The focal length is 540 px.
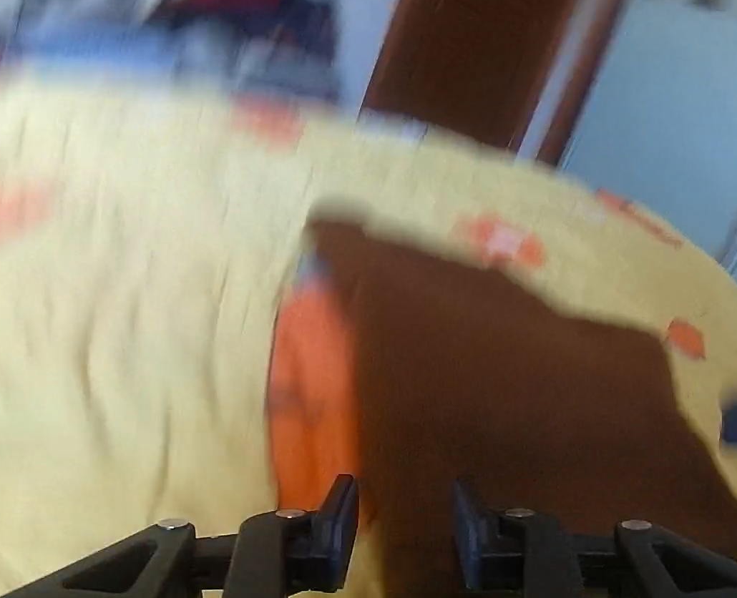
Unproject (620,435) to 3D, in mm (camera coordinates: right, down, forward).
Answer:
(123, 65, 236)

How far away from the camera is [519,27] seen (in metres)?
2.430

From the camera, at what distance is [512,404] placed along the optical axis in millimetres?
238

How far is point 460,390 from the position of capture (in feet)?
0.780

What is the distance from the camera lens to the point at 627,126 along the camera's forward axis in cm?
135.9

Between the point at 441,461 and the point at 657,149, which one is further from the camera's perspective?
the point at 657,149

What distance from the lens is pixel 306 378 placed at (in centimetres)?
27.0

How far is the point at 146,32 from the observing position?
5.448ft

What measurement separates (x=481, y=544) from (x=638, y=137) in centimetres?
150.6

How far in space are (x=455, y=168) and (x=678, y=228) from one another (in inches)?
30.48

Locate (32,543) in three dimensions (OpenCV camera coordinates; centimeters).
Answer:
(-12.1, 8.1, 14.8)

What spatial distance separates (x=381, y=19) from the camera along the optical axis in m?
2.320

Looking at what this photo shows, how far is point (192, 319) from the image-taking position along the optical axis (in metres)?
0.281

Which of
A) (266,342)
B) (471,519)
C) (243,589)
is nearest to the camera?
(243,589)

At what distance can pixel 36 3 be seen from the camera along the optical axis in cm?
170.1

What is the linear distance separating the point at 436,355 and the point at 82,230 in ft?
0.795

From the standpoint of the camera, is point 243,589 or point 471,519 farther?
point 471,519

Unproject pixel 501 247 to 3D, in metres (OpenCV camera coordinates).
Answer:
(0.126, -0.051, 0.500)

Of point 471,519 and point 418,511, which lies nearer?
point 471,519

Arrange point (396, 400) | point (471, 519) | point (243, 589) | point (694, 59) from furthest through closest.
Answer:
point (694, 59), point (396, 400), point (471, 519), point (243, 589)

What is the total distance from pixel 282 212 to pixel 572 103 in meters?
1.471

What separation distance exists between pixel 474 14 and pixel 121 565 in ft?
9.050

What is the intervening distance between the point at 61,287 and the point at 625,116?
1530 mm
